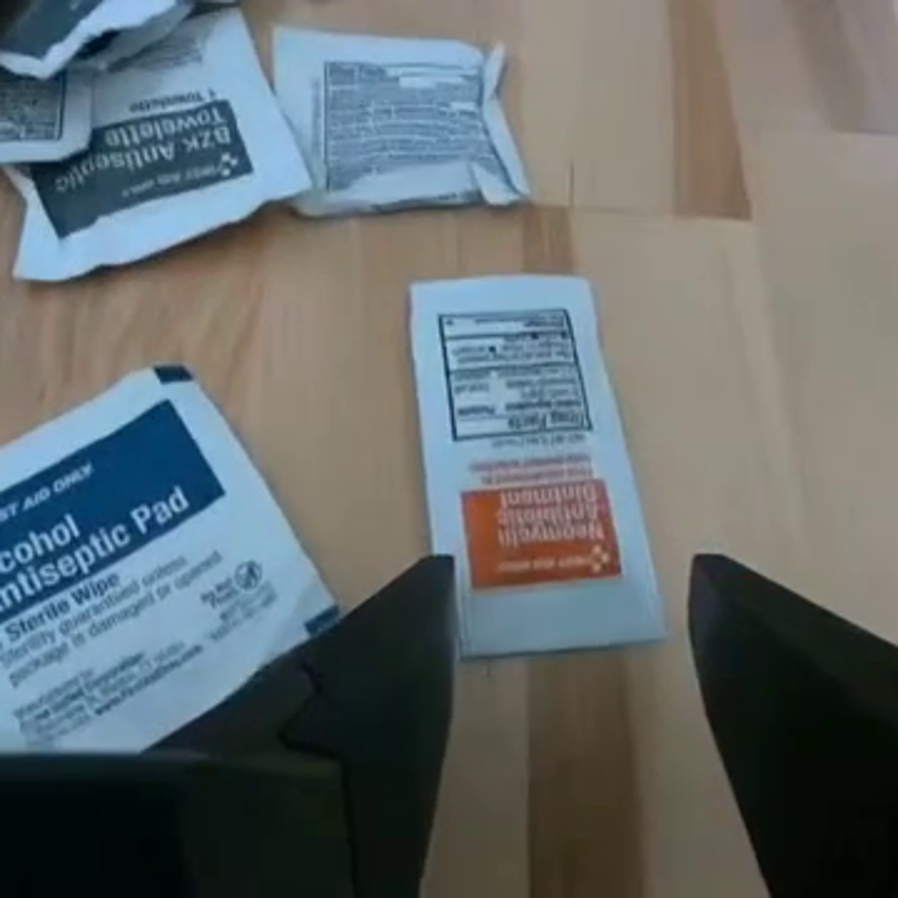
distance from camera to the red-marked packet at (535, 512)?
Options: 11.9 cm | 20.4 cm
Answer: 11.9 cm
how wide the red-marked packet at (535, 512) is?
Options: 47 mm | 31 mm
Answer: 31 mm
